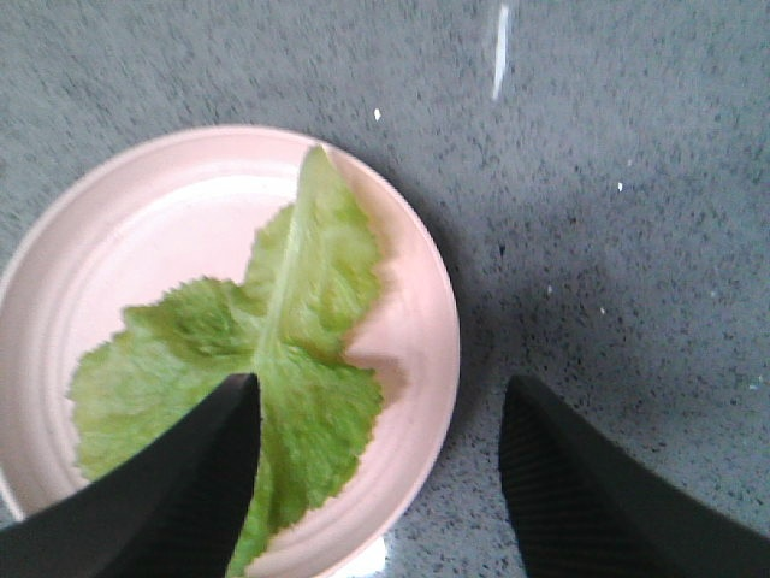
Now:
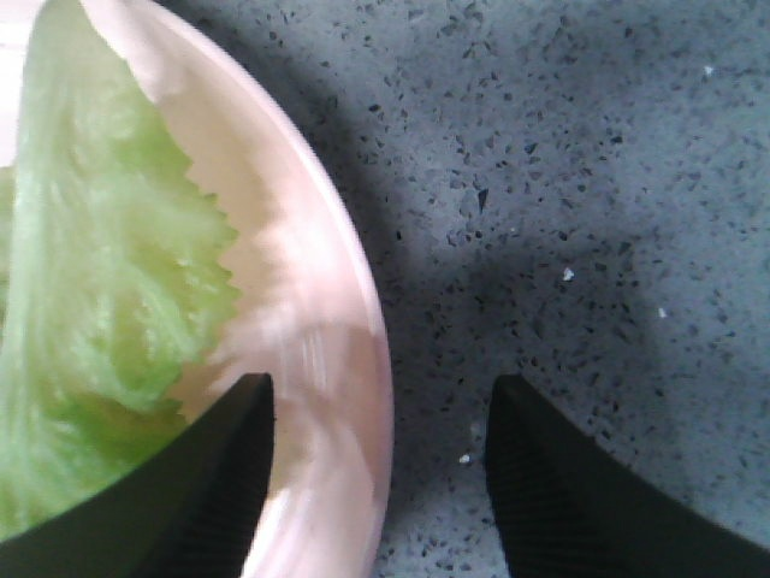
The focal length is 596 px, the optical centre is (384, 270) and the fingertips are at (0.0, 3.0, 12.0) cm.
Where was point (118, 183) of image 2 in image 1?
[334, 229]
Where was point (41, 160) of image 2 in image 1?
[303, 218]
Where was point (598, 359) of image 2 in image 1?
[568, 335]
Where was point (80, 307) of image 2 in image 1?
[306, 289]
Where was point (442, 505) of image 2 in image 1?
[483, 417]
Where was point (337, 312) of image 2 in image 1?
[426, 303]
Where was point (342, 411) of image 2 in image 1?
[429, 352]
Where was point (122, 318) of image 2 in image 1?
[325, 295]
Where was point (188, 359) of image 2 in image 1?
[356, 316]
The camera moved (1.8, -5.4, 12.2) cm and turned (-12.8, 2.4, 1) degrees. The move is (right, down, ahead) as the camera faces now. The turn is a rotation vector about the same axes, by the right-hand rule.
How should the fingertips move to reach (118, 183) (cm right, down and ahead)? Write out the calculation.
Same point in image 1: (334, 229)
Lens distortion: small
Without the rotation = (334, 229) rotated by (12.8, -2.4, -1) degrees = (304, 91)
Parallax in x = 304 − 118 = 186 px
Pixels from centre = 304 − 384 = -80 px
Depth = (focal length × move right − pixels from centre × move ahead) / parallax = (596 × 1.8 − (-80) × 12.2) / 186 = (1072.8 − (-976)) / 186 = 2048.8 / 186 = 11.0 cm
Right of the camera = (x − centre x) × depth / focal length = (118 − 384) × 11.0 / 596 = -4.9 cm
Down from the camera = (y − centre y) × depth / focal length = (183 − 270) × 11.0 / 596 = -1.6 cm
Offset = (right, down, depth) − fingertips = (-4.9, -1.6, 11.0) − (0.0, 3.0, 12.0) = (-4.9, -4.6, -1.0) cm
Between the fingers? no
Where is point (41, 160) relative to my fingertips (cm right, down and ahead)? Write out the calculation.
Same point in image 1: (303, 218)
Lens distortion: small
Without the rotation = (303, 218) rotated by (12.8, -2.4, -1) degrees = (271, 80)
Parallax in x = 271 − 41 = 230 px
Pixels from centre = 271 − 384 = -113 px
Depth = (focal length × move right − pixels from centre × move ahead) / parallax = (596 × 1.8 − (-113) × 12.2) / 230 = (1072.8 − (-1378.6)) / 230 = 2451.4 / 230 = 10.7 cm
Right of the camera = (x − centre x) × depth / focal length = (41 − 384) × 10.7 / 596 = -6.2 cm
Down from the camera = (y − centre y) × depth / focal length = (160 − 270) × 10.7 / 596 = -2.0 cm
Offset = (right, down, depth) − fingertips = (-6.2, -2.0, 10.7) − (0.0, 3.0, 12.0) = (-6.2, -5.0, -1.3) cm
Between the fingers? no
